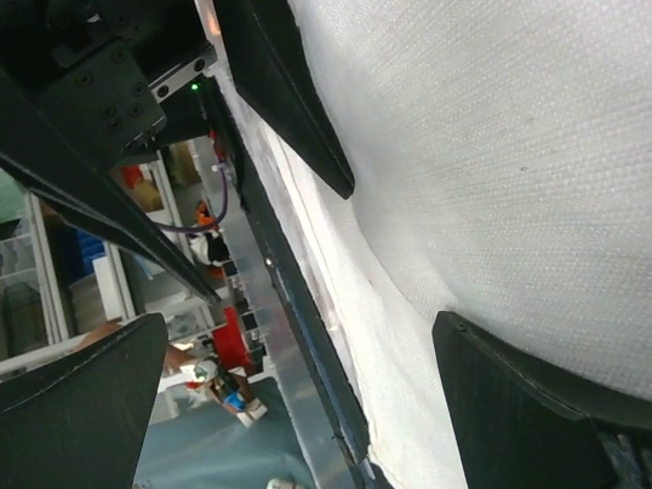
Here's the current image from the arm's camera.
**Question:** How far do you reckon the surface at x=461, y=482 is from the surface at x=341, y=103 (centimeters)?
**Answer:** 15.3 centimeters

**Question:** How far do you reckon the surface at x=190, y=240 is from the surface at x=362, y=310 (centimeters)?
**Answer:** 216.5 centimeters

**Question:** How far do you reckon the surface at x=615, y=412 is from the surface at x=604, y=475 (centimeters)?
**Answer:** 1.3 centimeters

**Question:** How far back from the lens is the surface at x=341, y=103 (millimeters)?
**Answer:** 161 millimeters

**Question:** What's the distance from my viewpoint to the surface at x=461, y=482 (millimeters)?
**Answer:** 187 millimeters

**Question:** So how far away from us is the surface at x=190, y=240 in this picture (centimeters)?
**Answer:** 229.5 centimeters

